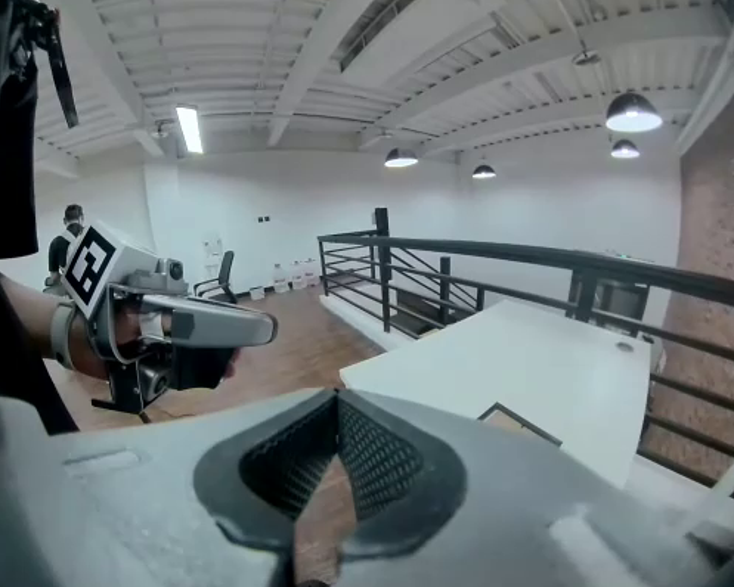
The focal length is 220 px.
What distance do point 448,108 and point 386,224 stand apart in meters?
2.257

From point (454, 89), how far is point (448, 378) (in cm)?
324.1

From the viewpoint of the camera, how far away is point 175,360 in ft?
0.485

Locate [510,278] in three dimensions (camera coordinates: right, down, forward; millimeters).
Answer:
(3106, -296, 4464)

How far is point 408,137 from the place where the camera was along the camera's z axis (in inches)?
164.85

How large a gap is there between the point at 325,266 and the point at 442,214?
3796 millimetres

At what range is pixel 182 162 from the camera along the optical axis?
96.53 inches

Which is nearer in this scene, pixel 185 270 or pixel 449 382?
pixel 449 382

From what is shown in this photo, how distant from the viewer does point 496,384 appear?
0.468 metres

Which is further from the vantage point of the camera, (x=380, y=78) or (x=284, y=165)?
(x=284, y=165)

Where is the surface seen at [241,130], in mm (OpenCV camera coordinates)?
(-2022, -2703, 2765)

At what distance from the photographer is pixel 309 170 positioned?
355.5cm

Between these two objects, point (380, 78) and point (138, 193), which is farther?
point (138, 193)

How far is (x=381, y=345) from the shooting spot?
2.035 metres

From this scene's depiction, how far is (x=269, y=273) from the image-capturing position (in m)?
3.650

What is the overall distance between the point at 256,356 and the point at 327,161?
139.33 inches

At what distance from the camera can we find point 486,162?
15.625 feet

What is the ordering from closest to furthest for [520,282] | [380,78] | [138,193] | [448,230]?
[380,78] → [138,193] → [520,282] → [448,230]

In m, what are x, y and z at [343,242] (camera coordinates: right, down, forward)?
(-0.247, -0.543, 2.317)

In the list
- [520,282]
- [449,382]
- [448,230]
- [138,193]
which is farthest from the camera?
[448,230]

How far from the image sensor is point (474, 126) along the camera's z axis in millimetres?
3508

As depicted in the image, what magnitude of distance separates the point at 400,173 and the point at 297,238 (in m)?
2.709

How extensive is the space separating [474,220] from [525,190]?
146.8 cm
